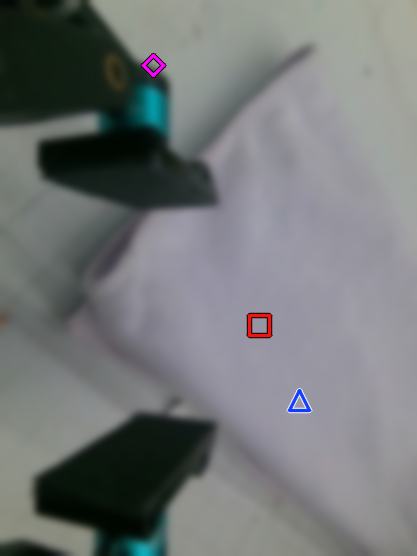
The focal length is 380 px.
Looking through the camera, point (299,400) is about 8.2 in away.
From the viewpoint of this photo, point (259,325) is 7.4 in away.
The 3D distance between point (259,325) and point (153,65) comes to 5.0 in.
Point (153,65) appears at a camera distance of 6.3 in.
